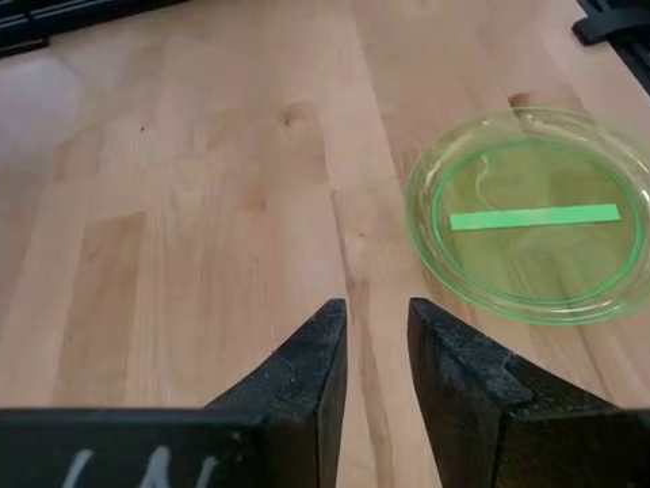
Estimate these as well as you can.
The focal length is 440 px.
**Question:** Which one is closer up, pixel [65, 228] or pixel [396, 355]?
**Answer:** pixel [396, 355]

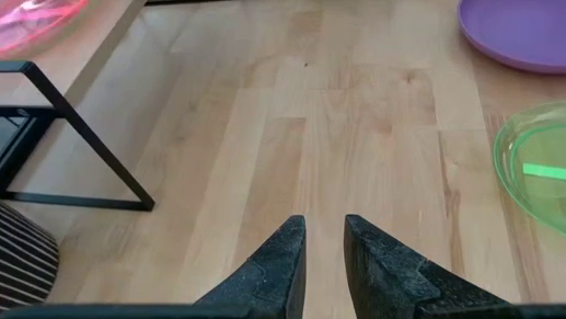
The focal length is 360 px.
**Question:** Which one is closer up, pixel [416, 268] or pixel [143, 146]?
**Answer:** pixel [416, 268]

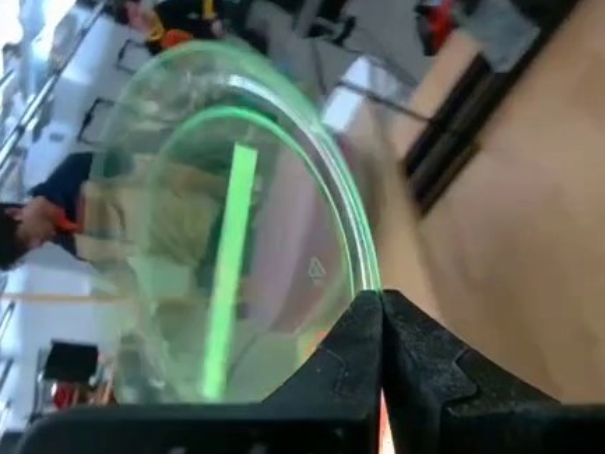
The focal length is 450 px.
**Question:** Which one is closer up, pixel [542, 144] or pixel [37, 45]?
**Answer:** pixel [542, 144]

